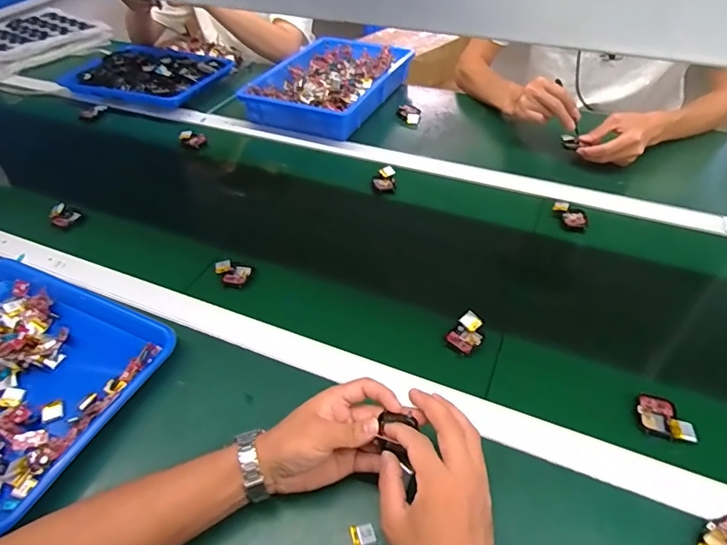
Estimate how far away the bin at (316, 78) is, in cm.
102.9
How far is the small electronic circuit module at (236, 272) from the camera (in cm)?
65.4
